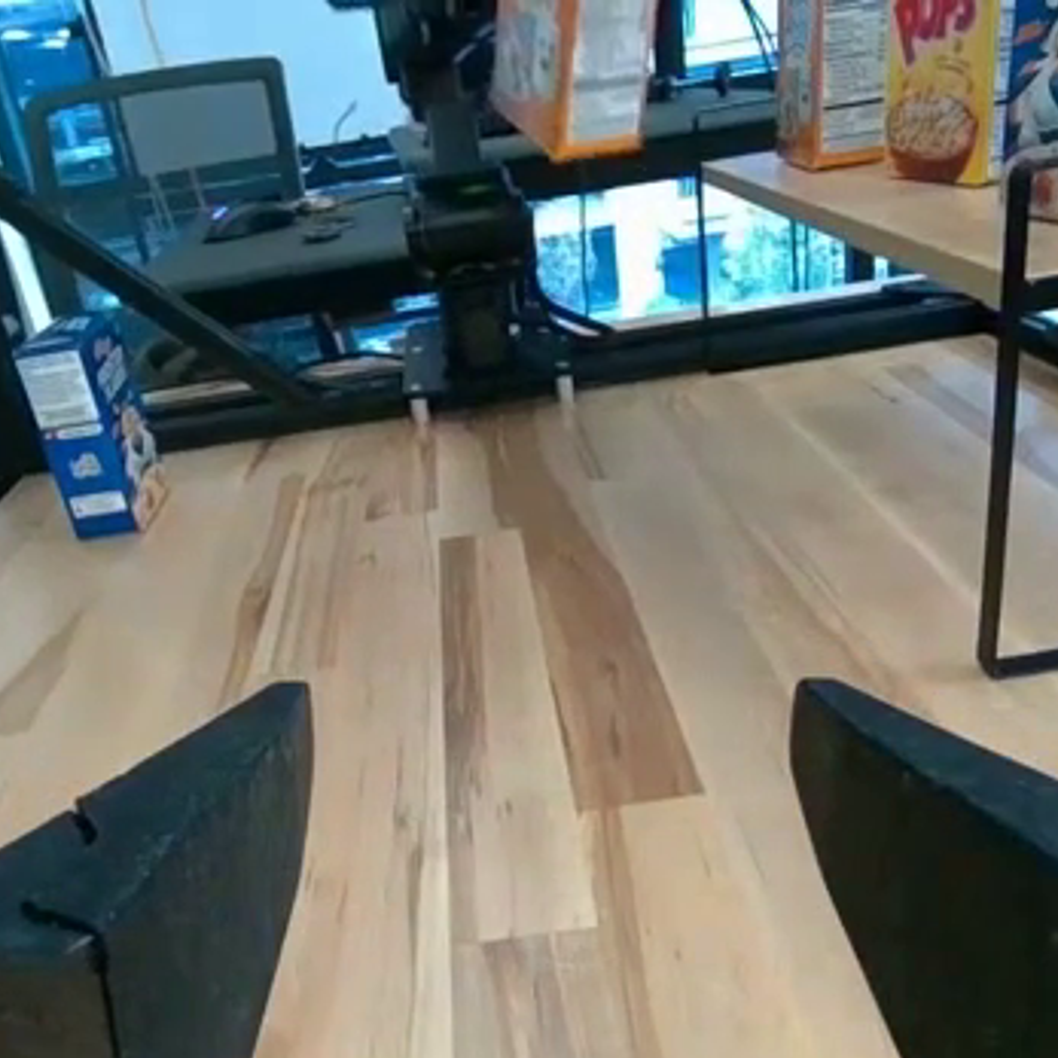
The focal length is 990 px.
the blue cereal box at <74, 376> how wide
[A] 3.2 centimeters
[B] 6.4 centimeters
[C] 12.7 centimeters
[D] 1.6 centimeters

[B] 6.4 centimeters

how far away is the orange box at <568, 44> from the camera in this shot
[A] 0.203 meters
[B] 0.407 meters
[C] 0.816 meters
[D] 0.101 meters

[B] 0.407 meters

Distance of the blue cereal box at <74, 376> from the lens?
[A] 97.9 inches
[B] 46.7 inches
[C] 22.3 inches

[C] 22.3 inches

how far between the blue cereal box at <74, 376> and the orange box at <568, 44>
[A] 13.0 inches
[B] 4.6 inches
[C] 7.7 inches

[A] 13.0 inches

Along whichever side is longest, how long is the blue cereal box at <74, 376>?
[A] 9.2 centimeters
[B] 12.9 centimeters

[B] 12.9 centimeters

